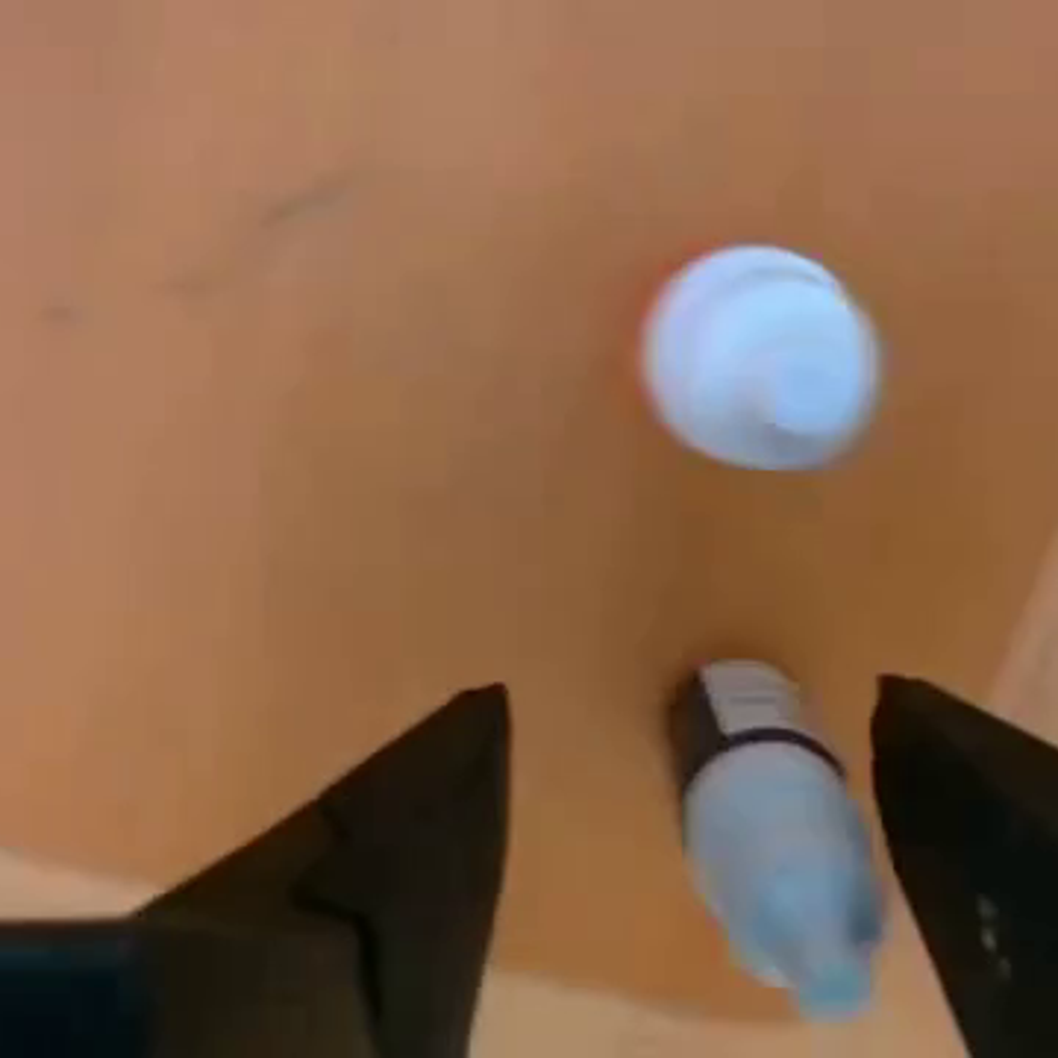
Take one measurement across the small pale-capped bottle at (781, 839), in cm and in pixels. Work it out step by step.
Physical span: about 1.7 cm
Opposite edges: (691, 872), (859, 811)
Span in the image = sqrt((859 - 691)^2 + (872 - 811)^2) = 179 px
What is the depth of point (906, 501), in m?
0.116
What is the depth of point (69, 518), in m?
0.115
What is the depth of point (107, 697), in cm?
12.1
